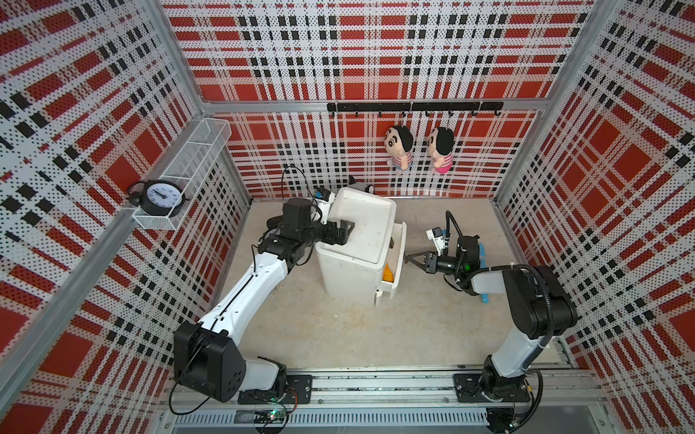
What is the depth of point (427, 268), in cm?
83.1
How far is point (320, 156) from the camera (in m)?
1.115
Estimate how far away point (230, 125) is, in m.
0.909
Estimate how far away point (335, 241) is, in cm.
71.6
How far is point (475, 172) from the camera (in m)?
1.185
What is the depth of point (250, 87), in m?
0.879
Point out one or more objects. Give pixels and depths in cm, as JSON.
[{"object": "white three-drawer cabinet", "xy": [357, 269], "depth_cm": 73.3}, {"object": "boy doll striped shirt", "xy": [399, 140], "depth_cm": 92.9}, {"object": "grey plush toy", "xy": [368, 187], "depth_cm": 97.4}, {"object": "black hook rail", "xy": [380, 107], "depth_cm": 90.5}, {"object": "boy doll pink shirt", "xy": [441, 140], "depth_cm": 94.9}]
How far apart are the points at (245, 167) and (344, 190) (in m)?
0.526
